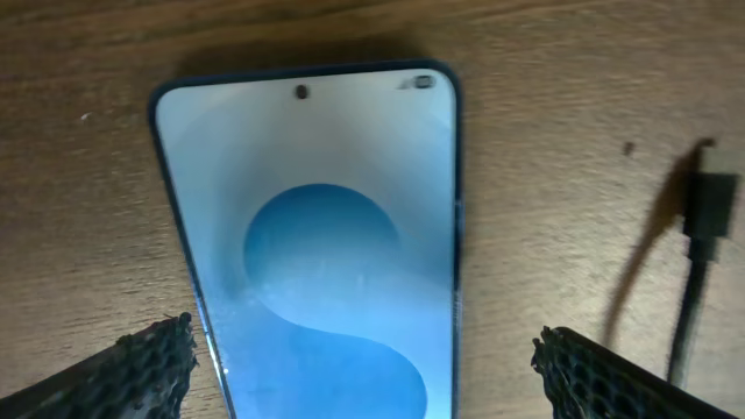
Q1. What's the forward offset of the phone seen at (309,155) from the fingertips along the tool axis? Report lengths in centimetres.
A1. 2.0cm

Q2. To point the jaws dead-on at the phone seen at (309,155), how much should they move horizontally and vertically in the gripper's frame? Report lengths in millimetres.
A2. left 15mm / up 43mm

